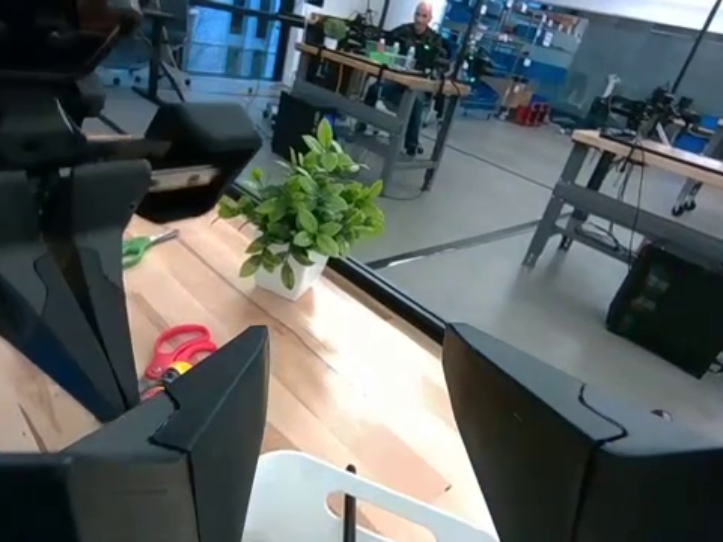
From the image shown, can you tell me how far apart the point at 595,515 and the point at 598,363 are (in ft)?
8.311

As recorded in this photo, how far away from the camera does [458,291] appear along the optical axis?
2617 mm

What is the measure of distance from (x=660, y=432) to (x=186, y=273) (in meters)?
0.508

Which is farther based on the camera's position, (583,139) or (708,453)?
(583,139)

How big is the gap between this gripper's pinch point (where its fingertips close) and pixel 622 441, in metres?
0.056

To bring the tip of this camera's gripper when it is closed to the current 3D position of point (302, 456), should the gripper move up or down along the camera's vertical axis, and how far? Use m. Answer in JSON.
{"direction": "down", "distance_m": 0.076}

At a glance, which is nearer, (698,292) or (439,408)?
(439,408)

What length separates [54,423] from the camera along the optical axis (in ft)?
1.029

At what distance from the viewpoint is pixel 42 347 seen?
0.138 metres

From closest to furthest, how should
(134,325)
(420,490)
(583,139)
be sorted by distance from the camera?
(420,490) → (134,325) → (583,139)

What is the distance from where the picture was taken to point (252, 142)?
0.201 m

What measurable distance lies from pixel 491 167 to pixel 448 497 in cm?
481.5

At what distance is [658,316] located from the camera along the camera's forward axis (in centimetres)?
250.0

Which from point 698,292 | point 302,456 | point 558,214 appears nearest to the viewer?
point 302,456

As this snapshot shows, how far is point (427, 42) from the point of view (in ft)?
11.184

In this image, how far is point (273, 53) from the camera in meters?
4.476

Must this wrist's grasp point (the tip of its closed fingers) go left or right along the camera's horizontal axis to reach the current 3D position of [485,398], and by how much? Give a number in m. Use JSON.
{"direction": "right", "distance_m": 0.022}

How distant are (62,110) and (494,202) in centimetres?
418.8

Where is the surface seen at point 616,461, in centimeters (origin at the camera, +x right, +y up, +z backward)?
(3.0, -2.3, -6.1)

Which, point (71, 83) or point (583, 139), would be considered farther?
point (583, 139)

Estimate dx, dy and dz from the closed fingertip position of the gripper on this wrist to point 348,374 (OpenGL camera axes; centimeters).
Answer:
(-1.4, -7.5, -33.3)

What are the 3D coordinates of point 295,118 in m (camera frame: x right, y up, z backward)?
(-0.496, 1.143, -3.625)

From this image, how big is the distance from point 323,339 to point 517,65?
5098 mm

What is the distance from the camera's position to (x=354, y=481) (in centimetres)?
24.6

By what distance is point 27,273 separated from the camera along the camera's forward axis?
133mm

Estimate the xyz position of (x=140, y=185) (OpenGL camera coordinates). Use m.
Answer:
(-0.075, 0.029, -0.161)

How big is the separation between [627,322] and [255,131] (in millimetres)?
2785
